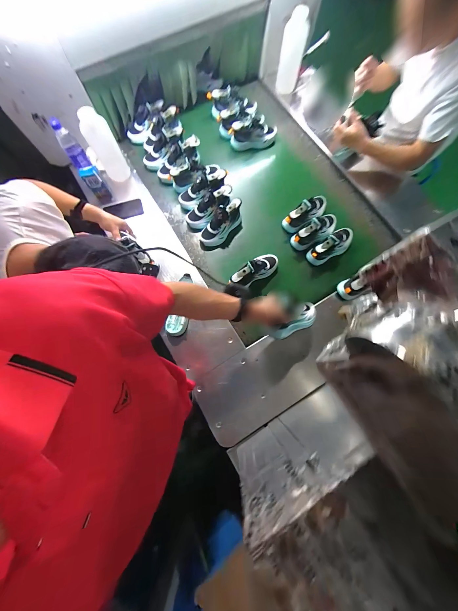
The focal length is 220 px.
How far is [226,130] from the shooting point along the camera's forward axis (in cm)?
101.9

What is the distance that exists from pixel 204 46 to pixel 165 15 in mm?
172

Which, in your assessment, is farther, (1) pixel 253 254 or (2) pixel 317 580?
(1) pixel 253 254

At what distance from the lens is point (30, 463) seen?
0.425 feet

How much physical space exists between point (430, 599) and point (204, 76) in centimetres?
170.9

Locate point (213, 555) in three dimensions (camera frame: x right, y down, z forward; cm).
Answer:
(-7.1, 111.0, 99.0)

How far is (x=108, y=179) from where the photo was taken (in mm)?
977

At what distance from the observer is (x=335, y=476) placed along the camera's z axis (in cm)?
35.6

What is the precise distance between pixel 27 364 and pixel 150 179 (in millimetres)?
1089

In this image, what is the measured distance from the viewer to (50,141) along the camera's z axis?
877mm

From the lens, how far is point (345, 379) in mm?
294

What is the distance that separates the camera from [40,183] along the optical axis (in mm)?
737

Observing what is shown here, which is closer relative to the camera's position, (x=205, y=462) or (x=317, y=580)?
(x=317, y=580)

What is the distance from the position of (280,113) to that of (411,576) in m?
1.485

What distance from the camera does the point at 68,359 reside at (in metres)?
0.172

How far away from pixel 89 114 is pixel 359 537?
4.231 ft

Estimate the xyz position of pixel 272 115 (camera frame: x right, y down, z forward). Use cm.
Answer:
(20.2, -87.4, 102.4)

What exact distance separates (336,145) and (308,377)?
1.182 meters

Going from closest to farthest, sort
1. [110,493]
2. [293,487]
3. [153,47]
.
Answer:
[110,493] → [293,487] → [153,47]

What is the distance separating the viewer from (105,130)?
2.725ft

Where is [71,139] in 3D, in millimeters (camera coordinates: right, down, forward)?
(-570, -597, 803)

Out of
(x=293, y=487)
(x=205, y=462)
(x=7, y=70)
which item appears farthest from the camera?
(x=205, y=462)

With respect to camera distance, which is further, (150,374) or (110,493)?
(150,374)
